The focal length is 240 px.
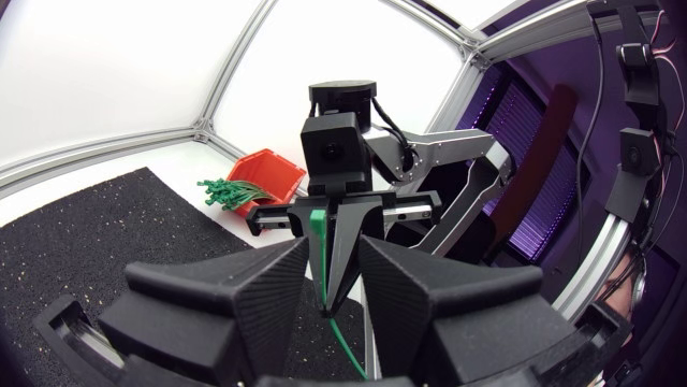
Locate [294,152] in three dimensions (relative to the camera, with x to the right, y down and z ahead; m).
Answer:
(-0.131, -0.079, 0.816)

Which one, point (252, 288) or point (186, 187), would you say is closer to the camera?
point (252, 288)

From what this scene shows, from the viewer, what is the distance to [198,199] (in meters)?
0.503

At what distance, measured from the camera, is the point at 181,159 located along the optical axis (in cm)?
60.9

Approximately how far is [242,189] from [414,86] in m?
0.610

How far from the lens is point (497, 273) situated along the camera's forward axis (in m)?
0.042

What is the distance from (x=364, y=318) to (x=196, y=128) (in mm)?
782

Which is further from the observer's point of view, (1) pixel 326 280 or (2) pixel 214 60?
(2) pixel 214 60

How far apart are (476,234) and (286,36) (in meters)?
1.426

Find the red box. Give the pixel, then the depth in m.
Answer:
[268, 174], 0.709 m

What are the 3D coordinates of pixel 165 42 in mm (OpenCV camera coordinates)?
(-416, -329, 431)

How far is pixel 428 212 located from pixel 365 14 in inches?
29.84

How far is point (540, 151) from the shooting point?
173.9 cm

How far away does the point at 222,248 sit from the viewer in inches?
15.95

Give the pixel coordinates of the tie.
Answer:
(319, 231)

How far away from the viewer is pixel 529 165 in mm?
1803

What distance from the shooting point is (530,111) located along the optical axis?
2.136m

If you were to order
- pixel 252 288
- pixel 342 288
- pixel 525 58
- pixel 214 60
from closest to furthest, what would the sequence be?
1. pixel 252 288
2. pixel 342 288
3. pixel 214 60
4. pixel 525 58

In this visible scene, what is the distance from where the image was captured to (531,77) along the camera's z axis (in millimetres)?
1863
